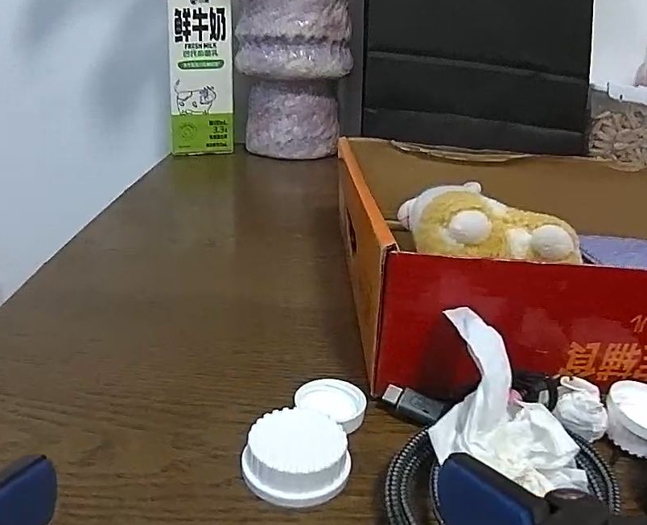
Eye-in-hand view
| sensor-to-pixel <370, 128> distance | 65.4cm |
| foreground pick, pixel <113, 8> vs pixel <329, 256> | Pixel <329, 256> |
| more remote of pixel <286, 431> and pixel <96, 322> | Pixel <96, 322> |
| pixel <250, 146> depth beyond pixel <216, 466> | 46.8cm |
